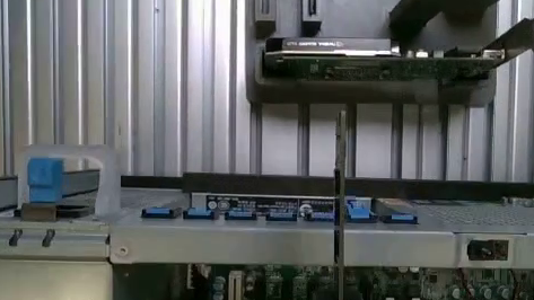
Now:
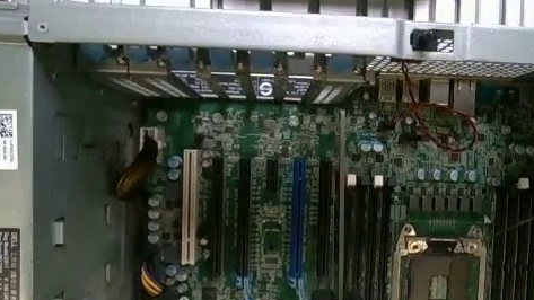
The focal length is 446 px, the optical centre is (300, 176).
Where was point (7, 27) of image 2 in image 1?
[90, 250]
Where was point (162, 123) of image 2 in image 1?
hidden
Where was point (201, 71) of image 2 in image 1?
hidden
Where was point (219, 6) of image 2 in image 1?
[259, 125]
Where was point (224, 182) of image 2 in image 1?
out of view
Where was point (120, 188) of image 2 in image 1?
out of view
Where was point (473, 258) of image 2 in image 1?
out of view
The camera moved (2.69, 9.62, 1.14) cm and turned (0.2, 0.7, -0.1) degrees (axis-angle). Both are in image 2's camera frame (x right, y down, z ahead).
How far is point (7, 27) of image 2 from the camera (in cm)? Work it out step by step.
Match in image 1: (90, 250)
Lens distortion: small
Corrected for the turn = (90, 250) rotated by (-0.2, -0.7, 0.1) degrees = (83, 252)
Disparity in y = 252 − 27 = 225 px
Pixels from centre = 252 − 176 = 76 px
Depth = (focal length × move down − pixels from centre × move ahead) ÷ disparity = (446 × 9.62 − 76 × 1.14) ÷ 225 = (4290.52 − 86.64) ÷ 225 = 4203.88 ÷ 225 = 18.7 cm
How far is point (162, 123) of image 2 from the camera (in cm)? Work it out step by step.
Match in image 1: hidden, so can't triangulate
Depth ≈ 33.6 cm
